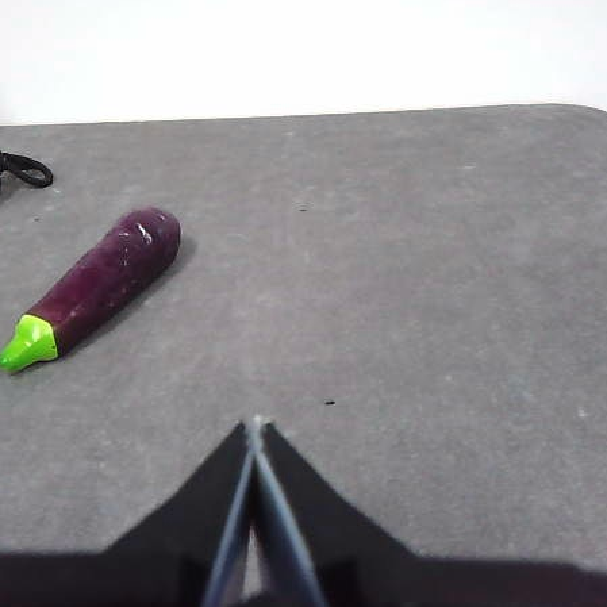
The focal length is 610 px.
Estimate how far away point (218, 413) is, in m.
0.307
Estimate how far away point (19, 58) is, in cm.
71.2
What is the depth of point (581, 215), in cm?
48.5
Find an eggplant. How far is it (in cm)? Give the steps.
Position in the image: (135, 252)
Endpoints: (66, 271), (111, 317)
Size in pixels = √((111 − 66)² + (317 − 271)²) = 64 px
Physical size ≈ 3.7 cm
Depth = focal length × physical size ÷ size in pixels = 610 × 3.7 ÷ 64 = 35.3 cm
